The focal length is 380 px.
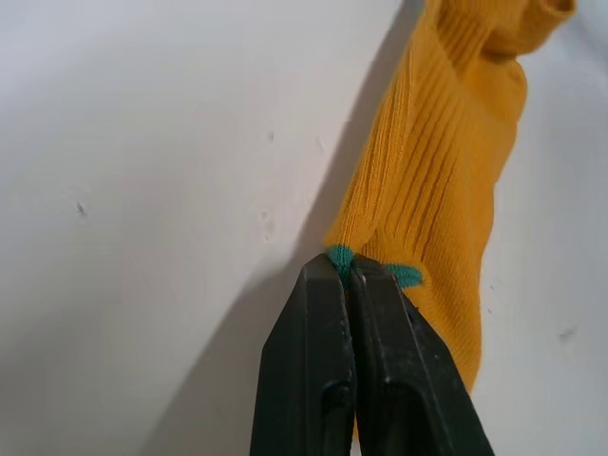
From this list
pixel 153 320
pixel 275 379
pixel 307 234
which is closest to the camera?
pixel 275 379

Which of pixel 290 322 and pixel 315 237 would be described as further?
pixel 315 237

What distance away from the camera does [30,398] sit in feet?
0.23

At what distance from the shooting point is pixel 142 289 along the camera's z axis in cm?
8.5

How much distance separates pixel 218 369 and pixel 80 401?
0.03 metres

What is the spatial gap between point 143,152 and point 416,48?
3.86 inches

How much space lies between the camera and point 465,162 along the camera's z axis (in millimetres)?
125

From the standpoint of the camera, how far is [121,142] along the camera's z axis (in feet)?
0.31

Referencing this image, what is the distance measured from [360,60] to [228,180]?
0.272ft

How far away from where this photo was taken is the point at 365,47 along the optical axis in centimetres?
15.5

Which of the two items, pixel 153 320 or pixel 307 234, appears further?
pixel 307 234

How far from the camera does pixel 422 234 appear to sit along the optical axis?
0.11 metres

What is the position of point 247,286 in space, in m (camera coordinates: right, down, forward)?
(-0.014, 0.015, 0.095)

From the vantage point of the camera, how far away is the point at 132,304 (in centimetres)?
8.3

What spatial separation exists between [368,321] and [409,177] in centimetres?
6.1

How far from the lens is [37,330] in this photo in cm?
7.4

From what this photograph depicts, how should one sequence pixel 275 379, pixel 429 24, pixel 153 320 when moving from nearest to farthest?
pixel 275 379, pixel 153 320, pixel 429 24

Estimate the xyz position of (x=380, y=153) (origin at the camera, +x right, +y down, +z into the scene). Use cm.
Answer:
(2.3, -2.2, 11.1)

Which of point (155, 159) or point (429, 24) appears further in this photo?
point (429, 24)

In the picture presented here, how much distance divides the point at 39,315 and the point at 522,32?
20.3 centimetres

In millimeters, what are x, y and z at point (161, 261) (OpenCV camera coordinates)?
(-34, 8, 89)

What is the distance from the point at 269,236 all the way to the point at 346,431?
0.06 m

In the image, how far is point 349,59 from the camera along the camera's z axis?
0.15m
